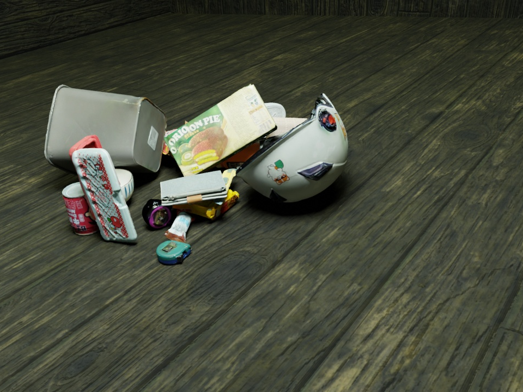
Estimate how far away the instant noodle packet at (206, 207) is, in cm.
105.5
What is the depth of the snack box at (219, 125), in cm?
114.5
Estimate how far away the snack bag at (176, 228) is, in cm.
98.2
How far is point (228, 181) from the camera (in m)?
1.04
